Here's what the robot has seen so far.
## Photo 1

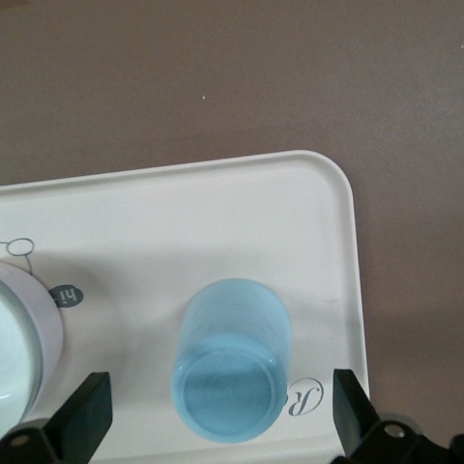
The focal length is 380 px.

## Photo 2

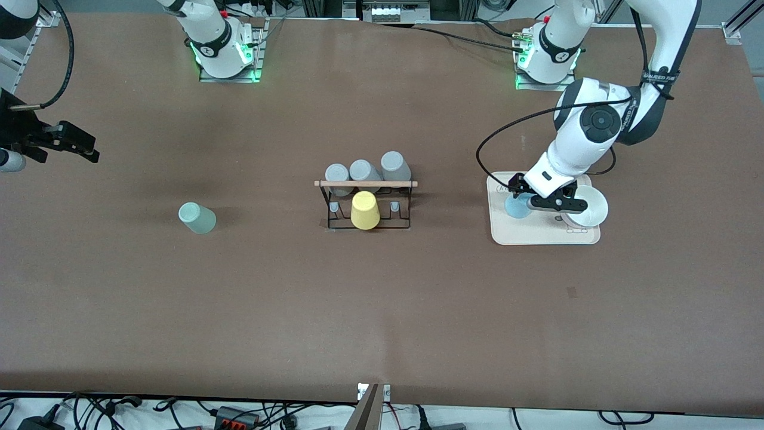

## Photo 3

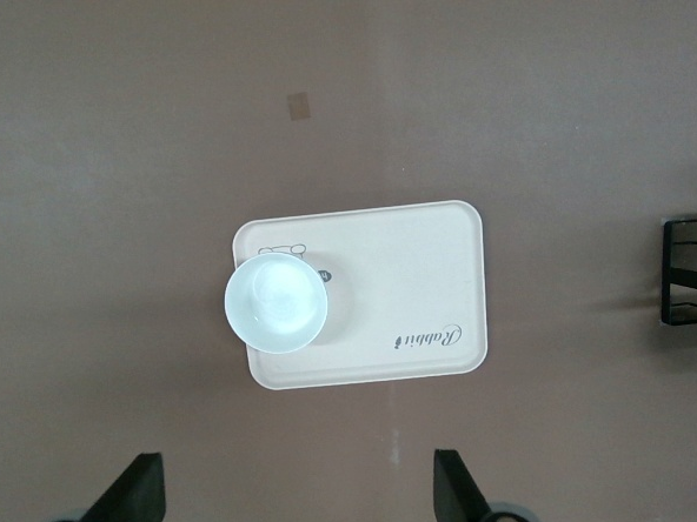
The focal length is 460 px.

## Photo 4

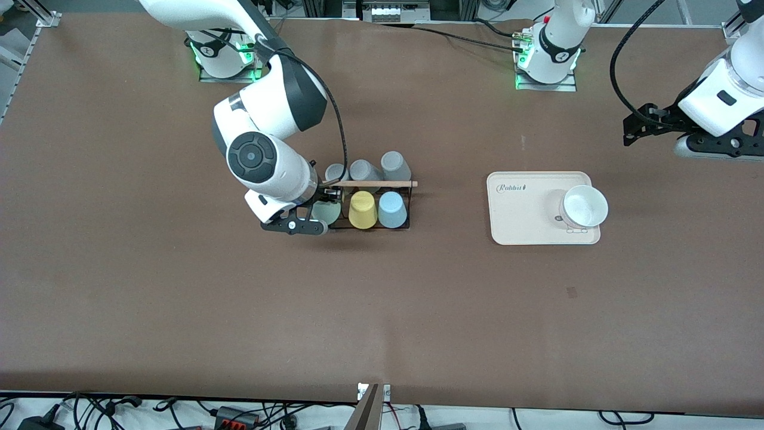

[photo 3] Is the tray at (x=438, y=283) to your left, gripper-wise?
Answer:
Nope.
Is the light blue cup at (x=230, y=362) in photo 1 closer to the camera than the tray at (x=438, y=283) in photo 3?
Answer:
Yep.
